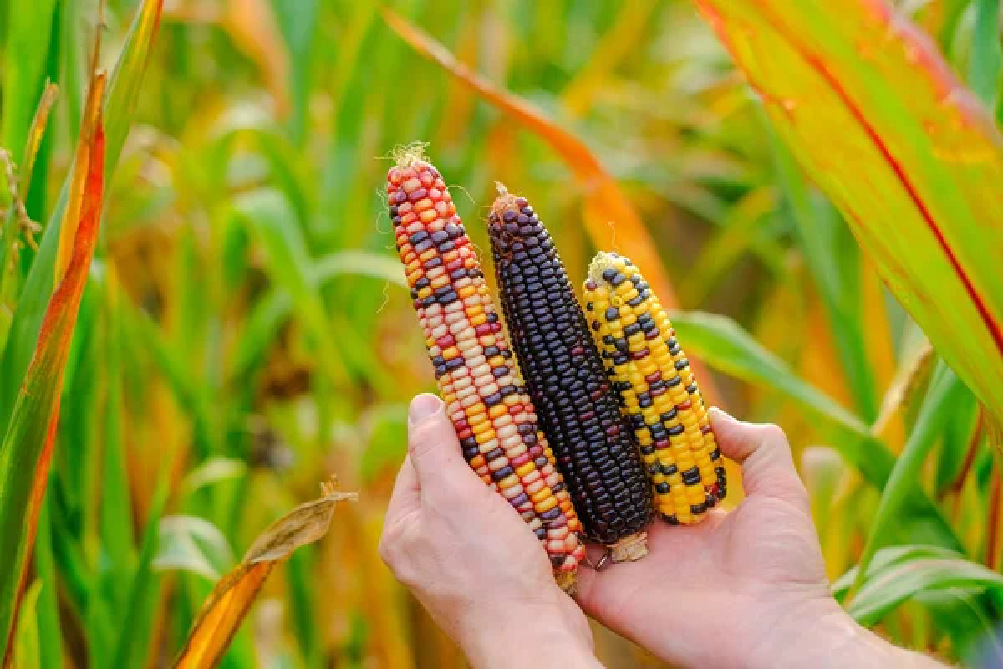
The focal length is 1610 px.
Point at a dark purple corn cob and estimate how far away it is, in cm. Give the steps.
Location: (569, 383)
Endpoints: (502, 196), (632, 557)
Apparent size = √((632 - 502)² + (557 - 196)²) = 384 px
Actual size ≈ 16.5 cm
Depth = focal length · actual size / apparent size = 1610 · 16.5 / 384 = 69.2 cm
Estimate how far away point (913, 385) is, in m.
0.833
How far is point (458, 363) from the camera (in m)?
0.684
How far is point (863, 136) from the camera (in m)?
0.624
